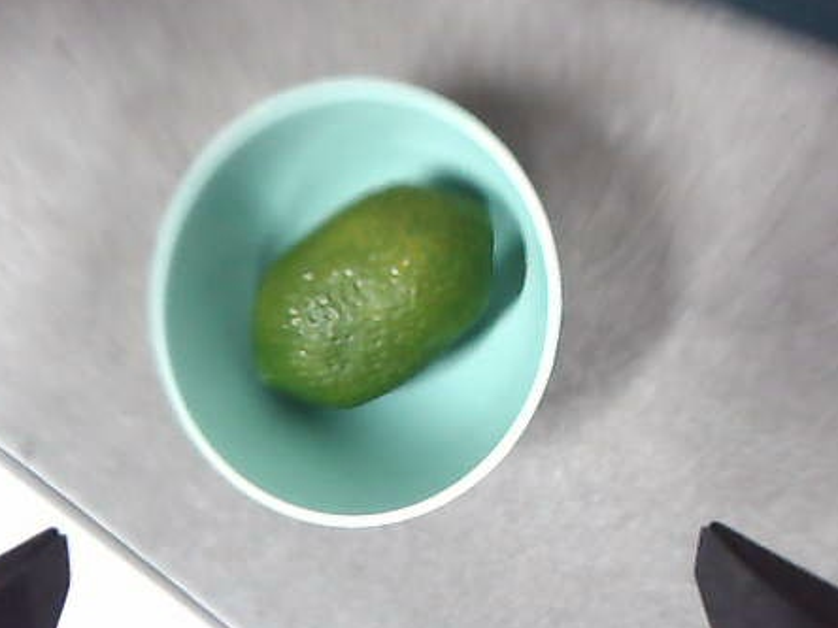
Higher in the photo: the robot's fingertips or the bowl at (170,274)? the bowl at (170,274)
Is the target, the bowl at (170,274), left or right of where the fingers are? left
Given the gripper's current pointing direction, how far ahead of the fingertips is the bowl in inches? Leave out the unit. 5.9
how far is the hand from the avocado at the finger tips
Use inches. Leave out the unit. 4.9
